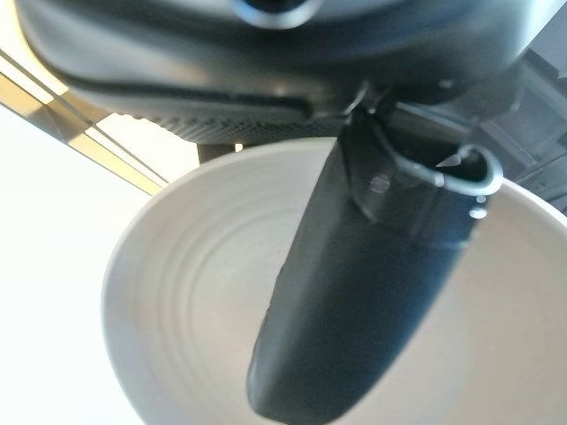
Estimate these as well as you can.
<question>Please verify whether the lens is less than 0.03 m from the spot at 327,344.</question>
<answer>no</answer>
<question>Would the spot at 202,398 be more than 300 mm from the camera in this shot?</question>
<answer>no</answer>
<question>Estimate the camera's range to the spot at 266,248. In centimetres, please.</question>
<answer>13.9 cm</answer>
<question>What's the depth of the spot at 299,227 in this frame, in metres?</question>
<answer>0.077 m</answer>
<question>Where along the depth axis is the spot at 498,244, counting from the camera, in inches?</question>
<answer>4.2 in</answer>
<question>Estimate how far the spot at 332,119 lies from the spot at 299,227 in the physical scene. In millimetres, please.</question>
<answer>30 mm</answer>
